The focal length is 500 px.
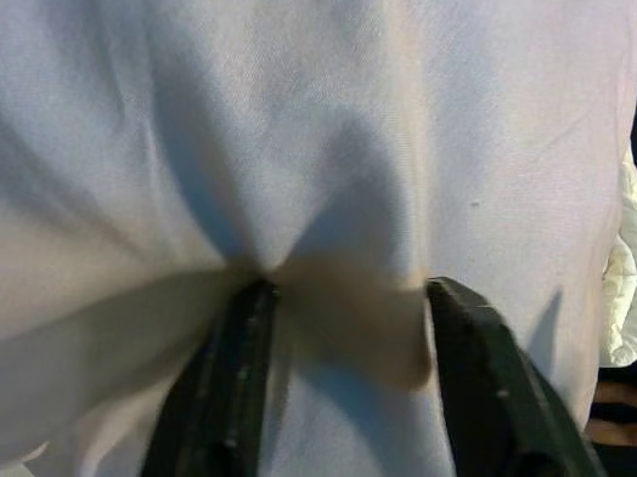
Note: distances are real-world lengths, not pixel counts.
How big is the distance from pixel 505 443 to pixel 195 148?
0.210 ft

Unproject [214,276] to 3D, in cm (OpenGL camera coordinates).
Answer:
(-2.0, -0.7, -9.4)

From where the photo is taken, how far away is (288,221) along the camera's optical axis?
8.8cm

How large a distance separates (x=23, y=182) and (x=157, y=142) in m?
0.020

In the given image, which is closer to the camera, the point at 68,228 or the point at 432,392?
the point at 68,228

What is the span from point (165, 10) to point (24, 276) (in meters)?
0.049

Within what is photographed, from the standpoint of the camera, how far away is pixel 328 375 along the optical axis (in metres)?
0.108

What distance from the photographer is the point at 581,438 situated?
0.071m

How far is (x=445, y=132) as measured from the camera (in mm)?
96

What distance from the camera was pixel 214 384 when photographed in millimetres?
76

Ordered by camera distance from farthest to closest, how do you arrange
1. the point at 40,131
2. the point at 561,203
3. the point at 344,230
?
the point at 561,203 → the point at 344,230 → the point at 40,131

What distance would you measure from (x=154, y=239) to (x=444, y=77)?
6.0 cm

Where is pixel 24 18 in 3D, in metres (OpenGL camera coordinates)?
(-0.038, 0.028, -0.063)

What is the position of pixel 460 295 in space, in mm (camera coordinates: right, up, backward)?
(26, -10, -90)

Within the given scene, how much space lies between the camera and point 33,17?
0.064 meters

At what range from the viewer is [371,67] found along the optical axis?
0.078 meters

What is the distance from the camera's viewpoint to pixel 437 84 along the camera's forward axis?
0.092 meters

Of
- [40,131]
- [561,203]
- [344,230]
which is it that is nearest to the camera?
[40,131]

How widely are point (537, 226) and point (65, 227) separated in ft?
0.325

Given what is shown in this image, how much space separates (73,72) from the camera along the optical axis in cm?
6.8

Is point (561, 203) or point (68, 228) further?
point (561, 203)

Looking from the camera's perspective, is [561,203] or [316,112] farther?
[561,203]
